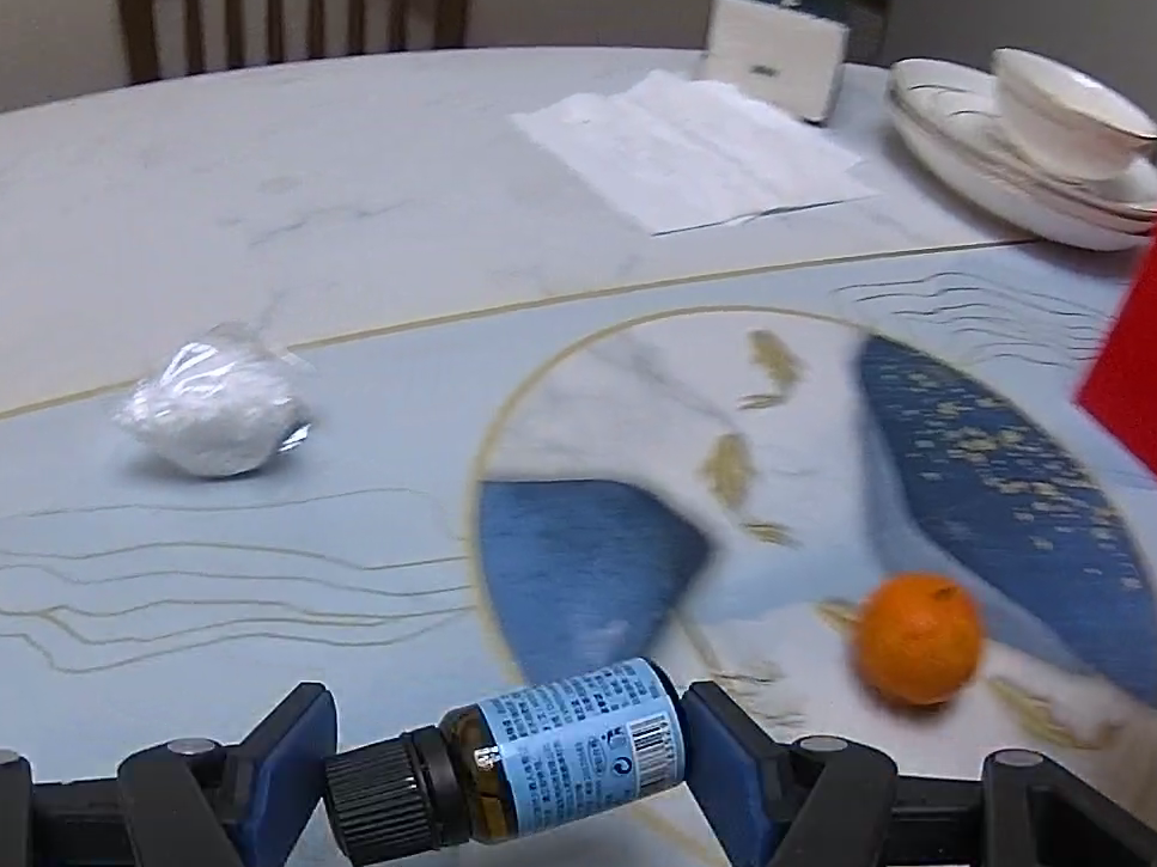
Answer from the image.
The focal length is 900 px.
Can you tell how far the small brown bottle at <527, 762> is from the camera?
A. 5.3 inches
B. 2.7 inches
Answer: A. 5.3 inches
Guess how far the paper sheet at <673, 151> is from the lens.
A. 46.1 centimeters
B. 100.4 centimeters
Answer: A. 46.1 centimeters
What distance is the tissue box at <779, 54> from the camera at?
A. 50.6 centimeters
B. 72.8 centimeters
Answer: A. 50.6 centimeters
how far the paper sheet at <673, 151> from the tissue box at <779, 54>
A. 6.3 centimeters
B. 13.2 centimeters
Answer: B. 13.2 centimeters
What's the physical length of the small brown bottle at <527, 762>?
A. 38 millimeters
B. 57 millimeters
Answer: B. 57 millimeters
